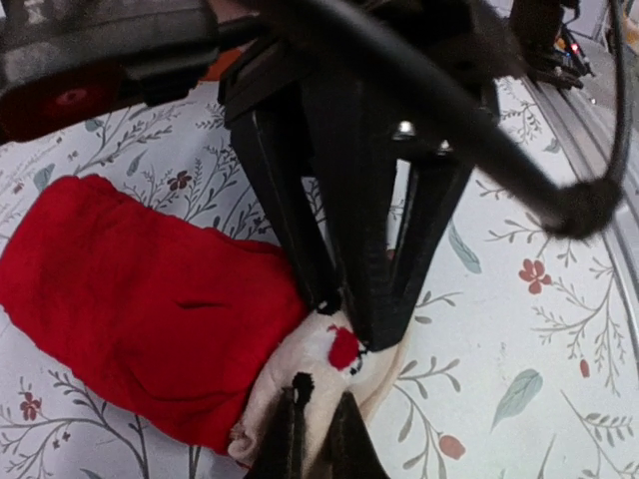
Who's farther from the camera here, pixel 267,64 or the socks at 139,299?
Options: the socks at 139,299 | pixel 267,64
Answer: the socks at 139,299
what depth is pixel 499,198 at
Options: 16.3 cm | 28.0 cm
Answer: 16.3 cm
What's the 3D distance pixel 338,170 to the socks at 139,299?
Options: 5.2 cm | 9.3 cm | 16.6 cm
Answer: 9.3 cm
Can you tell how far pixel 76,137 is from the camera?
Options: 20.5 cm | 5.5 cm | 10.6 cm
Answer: 20.5 cm
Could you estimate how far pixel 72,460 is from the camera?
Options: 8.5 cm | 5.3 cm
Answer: 8.5 cm
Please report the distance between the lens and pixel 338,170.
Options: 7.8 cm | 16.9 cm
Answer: 7.8 cm
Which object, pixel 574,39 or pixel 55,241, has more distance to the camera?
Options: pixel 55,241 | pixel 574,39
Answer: pixel 574,39
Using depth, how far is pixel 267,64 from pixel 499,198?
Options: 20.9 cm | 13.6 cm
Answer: 13.6 cm
